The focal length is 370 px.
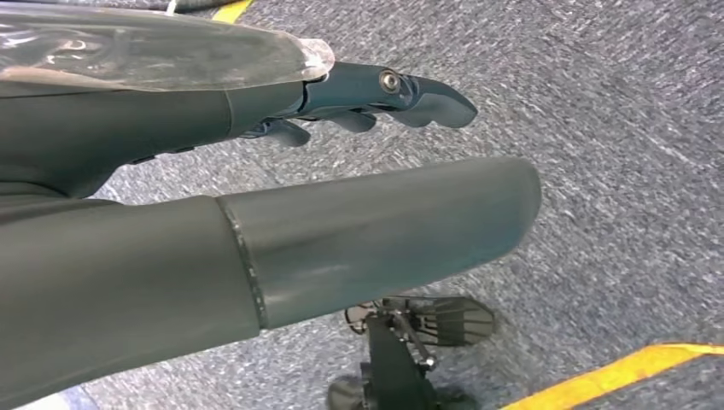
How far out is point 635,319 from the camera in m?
0.487

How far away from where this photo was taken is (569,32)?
49.2 cm

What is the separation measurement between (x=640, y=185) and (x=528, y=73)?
0.688ft

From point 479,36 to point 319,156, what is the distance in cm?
30.5

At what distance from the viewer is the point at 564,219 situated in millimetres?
508

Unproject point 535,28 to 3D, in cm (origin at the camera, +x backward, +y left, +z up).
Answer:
(-50.5, -23.7, 24.9)

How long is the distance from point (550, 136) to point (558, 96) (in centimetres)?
5.5

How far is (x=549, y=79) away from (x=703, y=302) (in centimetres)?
34.7

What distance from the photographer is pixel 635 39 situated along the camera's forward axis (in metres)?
0.468

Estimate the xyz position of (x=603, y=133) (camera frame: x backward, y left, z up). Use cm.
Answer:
(-48.6, -31.8, 10.0)

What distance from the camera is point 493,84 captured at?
1.724 ft

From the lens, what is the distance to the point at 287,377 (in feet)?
2.185

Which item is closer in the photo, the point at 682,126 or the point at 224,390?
the point at 682,126

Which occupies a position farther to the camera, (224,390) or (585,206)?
(224,390)

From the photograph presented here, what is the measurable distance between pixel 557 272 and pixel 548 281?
0.058 ft

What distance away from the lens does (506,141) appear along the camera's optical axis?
1.724 feet

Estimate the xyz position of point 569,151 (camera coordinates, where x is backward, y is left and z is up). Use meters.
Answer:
(-0.500, -0.281, 0.078)

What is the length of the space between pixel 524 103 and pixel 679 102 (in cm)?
18.1

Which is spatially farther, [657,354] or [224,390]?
[224,390]

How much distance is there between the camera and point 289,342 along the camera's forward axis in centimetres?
66.0

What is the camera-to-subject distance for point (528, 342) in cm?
53.3
